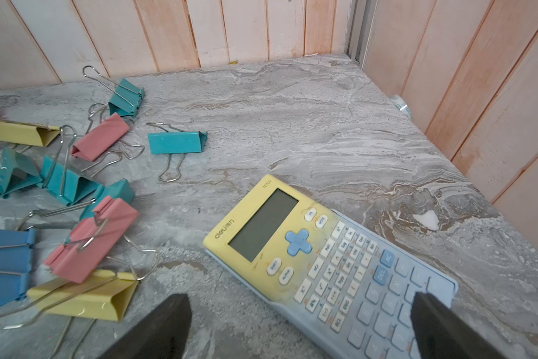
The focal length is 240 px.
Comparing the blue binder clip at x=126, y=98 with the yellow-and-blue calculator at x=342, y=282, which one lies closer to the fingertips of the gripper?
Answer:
yellow-and-blue calculator
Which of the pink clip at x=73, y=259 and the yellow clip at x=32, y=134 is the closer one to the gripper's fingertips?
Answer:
pink clip
